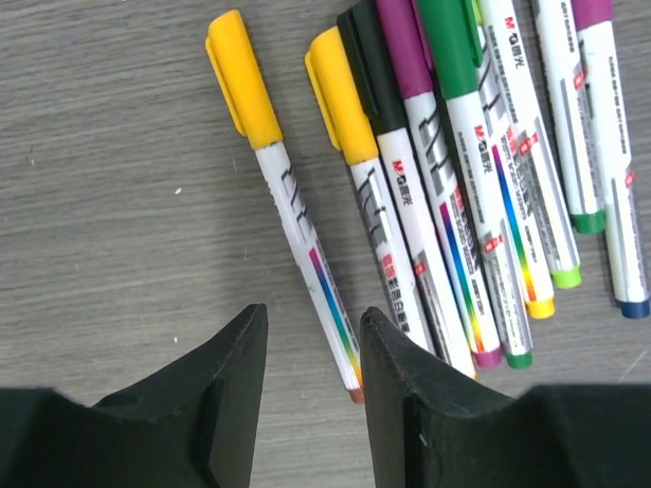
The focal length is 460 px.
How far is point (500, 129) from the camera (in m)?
0.143
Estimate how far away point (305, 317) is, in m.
0.173
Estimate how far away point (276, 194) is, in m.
0.152
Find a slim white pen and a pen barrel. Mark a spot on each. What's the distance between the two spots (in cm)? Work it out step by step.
Slim white pen: pixel (230, 50), depth ≈ 14.1 cm
Pen barrel: pixel (273, 159), depth ≈ 14.9 cm
Difference across the image ≈ 3.5 cm
Depth difference = 14.9 - 14.1 = 0.8 cm
Straight-line distance = √(difference across the image² + depth difference²) = √(3.5² + 0.8²) = 3.6 cm
